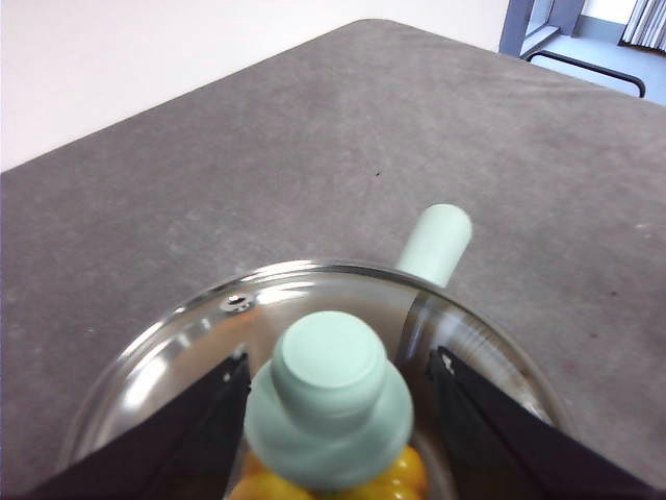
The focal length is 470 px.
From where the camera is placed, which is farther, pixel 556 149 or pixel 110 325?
pixel 556 149

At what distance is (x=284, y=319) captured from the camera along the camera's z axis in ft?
0.648

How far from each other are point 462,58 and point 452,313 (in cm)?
62.0

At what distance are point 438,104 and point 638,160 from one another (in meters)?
0.238

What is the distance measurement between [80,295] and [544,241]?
398 mm

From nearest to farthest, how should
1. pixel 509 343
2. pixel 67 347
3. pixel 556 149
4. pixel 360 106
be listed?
pixel 509 343
pixel 67 347
pixel 556 149
pixel 360 106

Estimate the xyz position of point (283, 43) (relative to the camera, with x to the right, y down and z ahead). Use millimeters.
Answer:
(-85, -307, 703)

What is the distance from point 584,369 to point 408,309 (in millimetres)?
210

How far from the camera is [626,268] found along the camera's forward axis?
41.3 cm

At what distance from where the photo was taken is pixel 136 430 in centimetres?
8.4

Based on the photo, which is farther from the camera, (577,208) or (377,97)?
(377,97)

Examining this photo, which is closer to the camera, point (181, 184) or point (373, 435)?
point (373, 435)

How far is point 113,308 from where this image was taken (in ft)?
1.196

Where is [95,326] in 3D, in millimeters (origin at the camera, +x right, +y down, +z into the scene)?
(-182, 57, 353)

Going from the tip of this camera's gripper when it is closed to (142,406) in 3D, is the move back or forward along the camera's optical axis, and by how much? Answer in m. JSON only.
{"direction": "forward", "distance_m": 0.038}

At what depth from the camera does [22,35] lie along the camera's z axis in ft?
1.452

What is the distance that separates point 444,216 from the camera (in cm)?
26.9

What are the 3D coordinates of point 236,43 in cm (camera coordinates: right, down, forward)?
(-14.0, -27.9, 63.8)

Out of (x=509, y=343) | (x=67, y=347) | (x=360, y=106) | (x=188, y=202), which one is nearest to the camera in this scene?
(x=509, y=343)

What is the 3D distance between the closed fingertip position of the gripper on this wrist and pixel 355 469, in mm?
29

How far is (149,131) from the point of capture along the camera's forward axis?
0.545 m

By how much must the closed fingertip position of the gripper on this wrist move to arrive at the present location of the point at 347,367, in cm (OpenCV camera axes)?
(0.1, 0.1, 0.0)

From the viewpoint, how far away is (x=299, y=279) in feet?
0.677

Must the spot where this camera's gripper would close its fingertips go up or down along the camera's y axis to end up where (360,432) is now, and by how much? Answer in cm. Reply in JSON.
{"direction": "down", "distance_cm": 2.0}

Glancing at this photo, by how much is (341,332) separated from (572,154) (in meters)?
0.502

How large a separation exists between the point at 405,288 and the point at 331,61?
22.46 inches

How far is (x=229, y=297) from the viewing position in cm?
19.5
